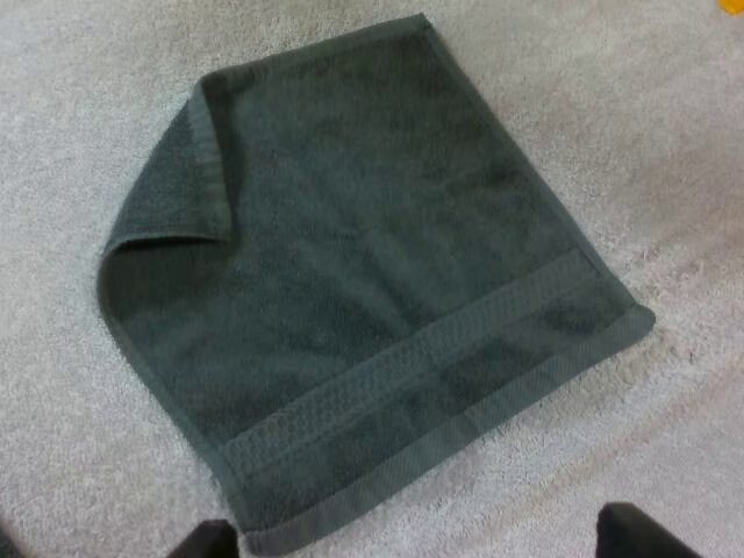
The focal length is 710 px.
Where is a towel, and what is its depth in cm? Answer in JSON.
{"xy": [359, 292], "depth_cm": 39.0}
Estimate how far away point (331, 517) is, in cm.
34.4
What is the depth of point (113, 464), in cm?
33.7
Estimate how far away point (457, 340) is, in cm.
39.2
